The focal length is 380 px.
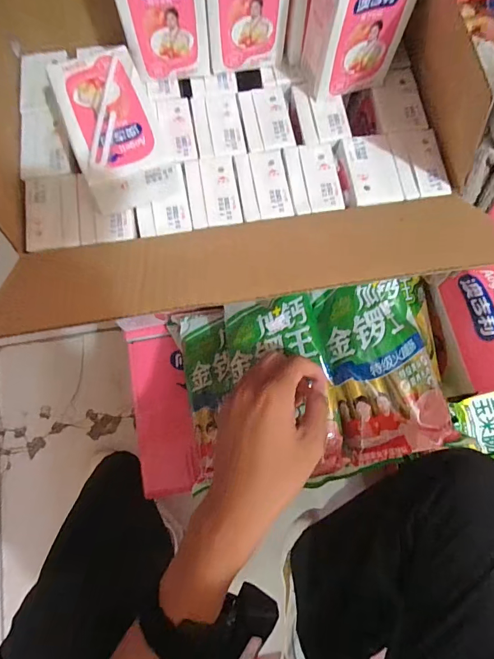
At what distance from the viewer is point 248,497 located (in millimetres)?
273

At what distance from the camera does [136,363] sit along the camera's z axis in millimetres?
504

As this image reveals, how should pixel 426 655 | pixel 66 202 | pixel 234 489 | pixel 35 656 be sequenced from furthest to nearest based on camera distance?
1. pixel 426 655
2. pixel 35 656
3. pixel 66 202
4. pixel 234 489

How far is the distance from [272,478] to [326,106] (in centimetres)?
30.9

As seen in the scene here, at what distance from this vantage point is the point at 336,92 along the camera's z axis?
326 millimetres

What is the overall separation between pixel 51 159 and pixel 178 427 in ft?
1.167

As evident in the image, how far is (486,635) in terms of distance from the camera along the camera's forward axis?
1.338 feet

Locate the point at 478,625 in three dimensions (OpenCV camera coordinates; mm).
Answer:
(251, 320, 413)

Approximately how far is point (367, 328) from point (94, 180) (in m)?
0.253

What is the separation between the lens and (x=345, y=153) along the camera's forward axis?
1.049 feet

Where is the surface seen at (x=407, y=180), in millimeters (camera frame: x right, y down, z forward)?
(131, -122, 313)

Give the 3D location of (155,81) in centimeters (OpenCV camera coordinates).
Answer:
(-8.1, -22.0, 33.9)

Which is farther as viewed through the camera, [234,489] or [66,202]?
[66,202]

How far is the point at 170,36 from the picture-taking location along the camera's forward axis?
303 mm

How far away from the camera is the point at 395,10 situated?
275 mm

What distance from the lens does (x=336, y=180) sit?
1.035 ft

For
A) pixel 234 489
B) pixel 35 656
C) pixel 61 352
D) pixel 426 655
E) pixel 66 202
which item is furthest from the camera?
pixel 61 352

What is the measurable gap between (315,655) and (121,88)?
76.4cm

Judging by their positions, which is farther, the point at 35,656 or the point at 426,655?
the point at 426,655

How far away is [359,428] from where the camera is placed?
14.13 inches

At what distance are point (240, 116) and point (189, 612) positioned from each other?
385mm

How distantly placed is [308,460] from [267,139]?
0.867 ft

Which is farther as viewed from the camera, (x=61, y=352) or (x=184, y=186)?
(x=61, y=352)
